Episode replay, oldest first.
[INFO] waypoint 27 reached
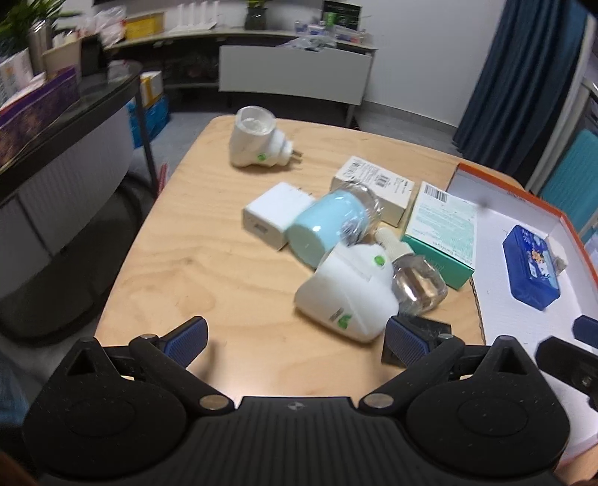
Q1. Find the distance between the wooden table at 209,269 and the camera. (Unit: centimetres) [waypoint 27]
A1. 18.9 centimeters.

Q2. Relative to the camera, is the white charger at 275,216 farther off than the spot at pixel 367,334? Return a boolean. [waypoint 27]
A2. True

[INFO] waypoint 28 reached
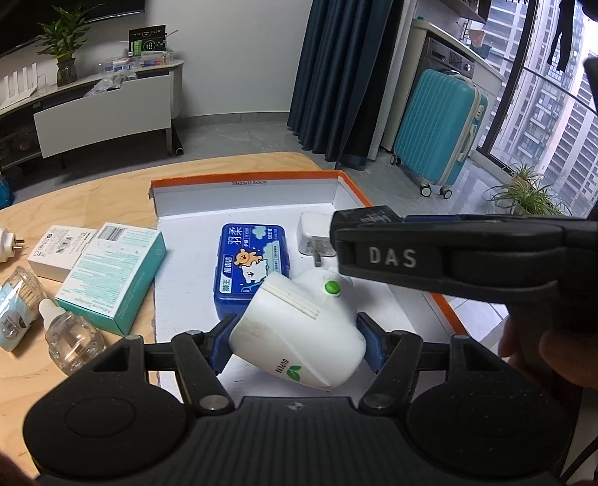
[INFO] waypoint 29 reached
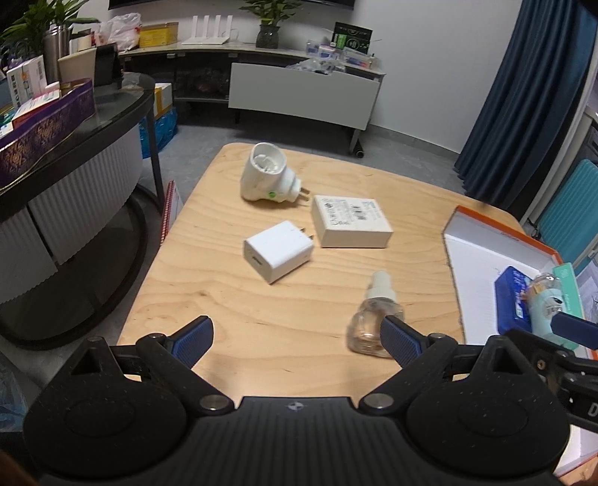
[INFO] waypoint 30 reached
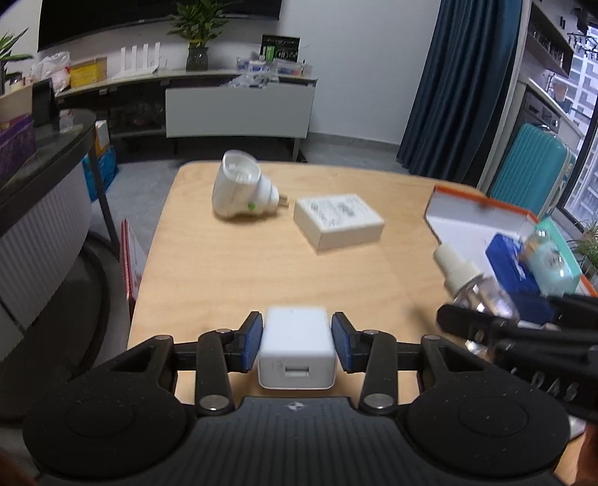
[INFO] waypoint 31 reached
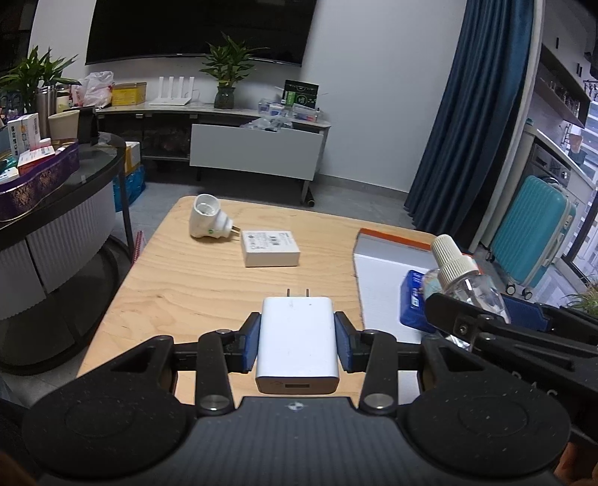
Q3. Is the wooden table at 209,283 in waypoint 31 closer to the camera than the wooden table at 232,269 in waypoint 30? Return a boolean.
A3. False

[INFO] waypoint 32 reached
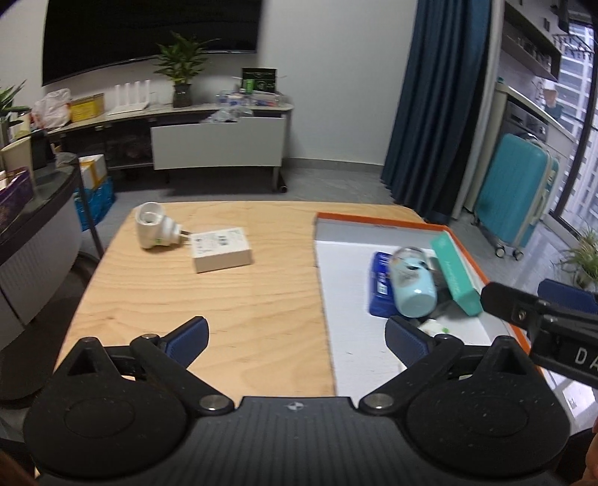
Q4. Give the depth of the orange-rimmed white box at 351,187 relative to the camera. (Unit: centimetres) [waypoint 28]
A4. 29.8 centimeters.

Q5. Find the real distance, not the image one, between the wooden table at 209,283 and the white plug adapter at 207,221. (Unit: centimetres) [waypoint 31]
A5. 9.0 centimeters.

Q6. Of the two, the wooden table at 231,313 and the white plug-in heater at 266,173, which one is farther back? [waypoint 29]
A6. The white plug-in heater.

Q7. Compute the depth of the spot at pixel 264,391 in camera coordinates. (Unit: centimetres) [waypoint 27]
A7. 14.2 centimeters.

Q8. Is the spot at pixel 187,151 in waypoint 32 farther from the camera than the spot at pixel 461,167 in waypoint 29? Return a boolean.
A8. False

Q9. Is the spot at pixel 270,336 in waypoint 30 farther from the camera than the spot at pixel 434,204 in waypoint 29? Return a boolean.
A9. False

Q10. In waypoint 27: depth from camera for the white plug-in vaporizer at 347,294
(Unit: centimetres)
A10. 14.1 centimeters.

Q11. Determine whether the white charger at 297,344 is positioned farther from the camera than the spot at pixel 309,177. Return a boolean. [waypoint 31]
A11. False

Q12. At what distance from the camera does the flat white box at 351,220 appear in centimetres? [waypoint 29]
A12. 26.2 centimeters.

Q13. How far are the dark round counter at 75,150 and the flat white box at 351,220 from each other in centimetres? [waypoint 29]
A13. 33.8 centimeters.

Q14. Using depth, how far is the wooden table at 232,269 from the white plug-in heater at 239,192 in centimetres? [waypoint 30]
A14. 6.8 centimeters.

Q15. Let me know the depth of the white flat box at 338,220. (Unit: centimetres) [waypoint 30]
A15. 24.4 centimeters.

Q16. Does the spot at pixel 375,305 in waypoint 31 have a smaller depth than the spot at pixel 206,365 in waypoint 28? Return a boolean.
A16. False

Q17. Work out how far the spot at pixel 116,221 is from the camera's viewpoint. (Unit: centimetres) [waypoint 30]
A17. 77.6 centimeters.

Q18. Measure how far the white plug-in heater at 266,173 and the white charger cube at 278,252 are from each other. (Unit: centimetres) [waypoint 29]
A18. 8.3 centimeters.

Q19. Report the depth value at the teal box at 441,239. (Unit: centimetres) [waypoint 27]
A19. 19.9 centimeters.

